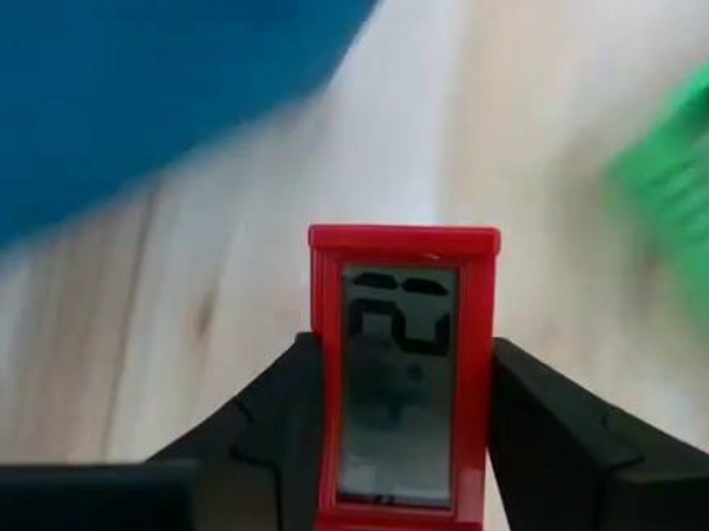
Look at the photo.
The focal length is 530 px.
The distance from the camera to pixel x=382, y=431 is ten centimetres.
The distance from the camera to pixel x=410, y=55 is twenty-one centimetres.
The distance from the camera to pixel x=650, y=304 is twenty-one centimetres.
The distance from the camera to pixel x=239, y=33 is twenty centimetres.
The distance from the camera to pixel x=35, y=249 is eighteen centimetres.
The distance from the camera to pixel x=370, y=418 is ten centimetres.
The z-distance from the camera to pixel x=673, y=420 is twenty centimetres.
